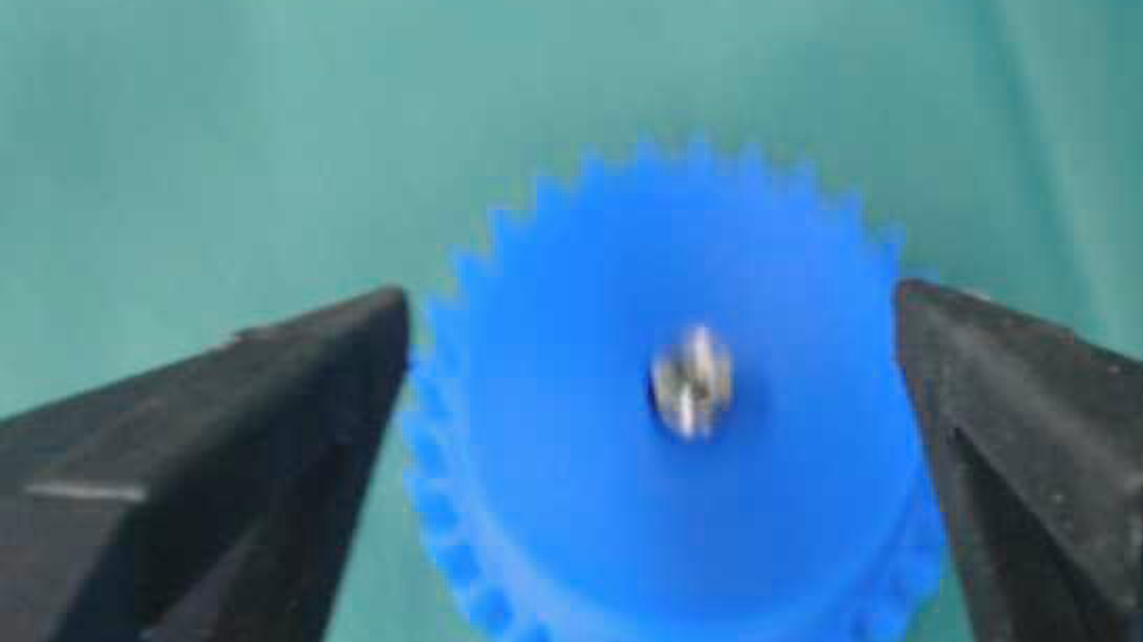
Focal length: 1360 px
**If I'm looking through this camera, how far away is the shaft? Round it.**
20 centimetres.

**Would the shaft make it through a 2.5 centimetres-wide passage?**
Yes.

